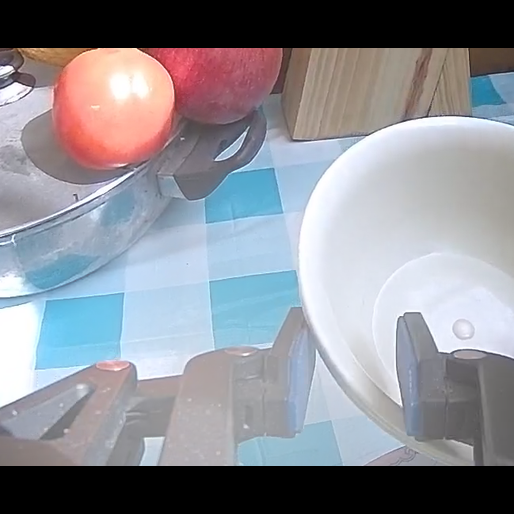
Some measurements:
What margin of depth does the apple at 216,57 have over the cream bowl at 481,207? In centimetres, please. 13.5 centimetres
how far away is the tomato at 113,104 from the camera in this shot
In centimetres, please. 28.2 centimetres
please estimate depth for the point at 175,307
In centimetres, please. 35.8 centimetres
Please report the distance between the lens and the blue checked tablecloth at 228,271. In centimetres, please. 37.6 centimetres
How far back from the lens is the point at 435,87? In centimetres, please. 44.7 centimetres
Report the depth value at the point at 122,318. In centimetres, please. 35.5 centimetres
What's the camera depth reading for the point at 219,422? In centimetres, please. 8.3 centimetres
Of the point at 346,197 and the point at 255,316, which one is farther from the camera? the point at 255,316
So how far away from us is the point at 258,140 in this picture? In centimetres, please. 35.3 centimetres
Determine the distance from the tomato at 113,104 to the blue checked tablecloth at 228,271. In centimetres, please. 13.6 centimetres
